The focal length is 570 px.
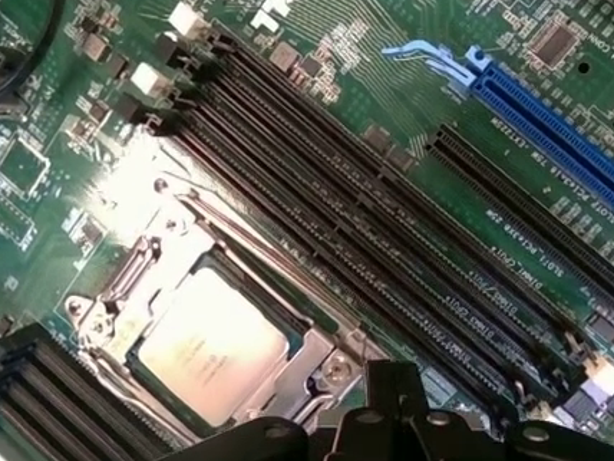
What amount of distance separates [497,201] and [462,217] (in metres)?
0.016

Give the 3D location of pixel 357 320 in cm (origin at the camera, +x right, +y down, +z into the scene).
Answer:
(1.6, 2.8, 17.2)

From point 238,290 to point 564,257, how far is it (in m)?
0.095

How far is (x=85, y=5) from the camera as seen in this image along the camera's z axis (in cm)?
18.4

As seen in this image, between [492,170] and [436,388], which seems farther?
[436,388]

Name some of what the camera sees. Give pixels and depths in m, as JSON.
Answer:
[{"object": "green motherboard", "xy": [359, 10], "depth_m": 0.161}, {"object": "cpu", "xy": [208, 343], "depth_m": 0.181}]

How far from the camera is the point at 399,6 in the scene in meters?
0.158

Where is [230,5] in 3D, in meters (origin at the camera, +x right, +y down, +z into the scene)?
(-0.023, -0.068, 0.171)

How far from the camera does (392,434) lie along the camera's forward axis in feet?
0.347

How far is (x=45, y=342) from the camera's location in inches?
8.04

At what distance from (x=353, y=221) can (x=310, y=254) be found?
16 millimetres

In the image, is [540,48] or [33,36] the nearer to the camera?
[540,48]

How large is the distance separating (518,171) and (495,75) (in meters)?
0.029

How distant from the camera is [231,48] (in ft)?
0.550

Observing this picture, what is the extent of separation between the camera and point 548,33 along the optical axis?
148 millimetres

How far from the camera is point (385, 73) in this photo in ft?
0.531

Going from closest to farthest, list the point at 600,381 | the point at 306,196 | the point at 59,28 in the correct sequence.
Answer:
the point at 600,381 → the point at 306,196 → the point at 59,28

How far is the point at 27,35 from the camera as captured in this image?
192mm
